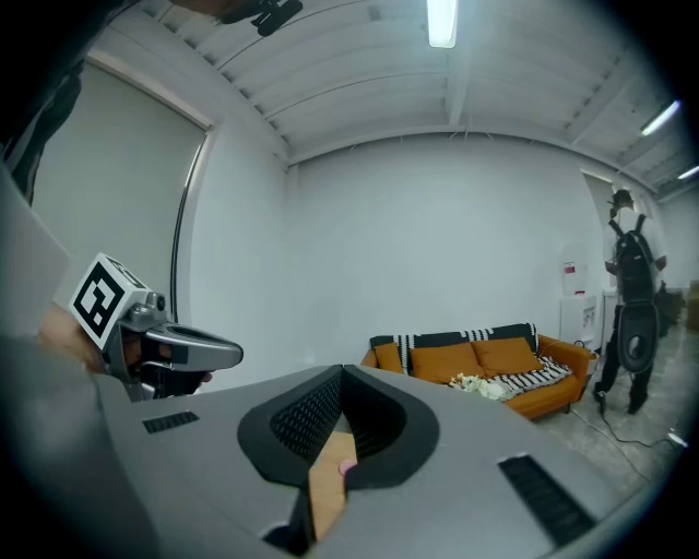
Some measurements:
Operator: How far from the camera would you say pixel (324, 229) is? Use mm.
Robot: Maybe 1604 mm.
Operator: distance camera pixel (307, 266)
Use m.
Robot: About 1.643 m from the camera.
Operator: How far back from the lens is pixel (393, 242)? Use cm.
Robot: Roughly 142.5 cm.
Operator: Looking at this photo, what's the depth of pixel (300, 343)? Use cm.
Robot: Approximately 164.0 cm.
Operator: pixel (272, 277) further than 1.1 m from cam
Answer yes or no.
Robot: Yes.
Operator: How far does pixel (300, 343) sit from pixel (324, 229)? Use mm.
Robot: Roughly 1200 mm.
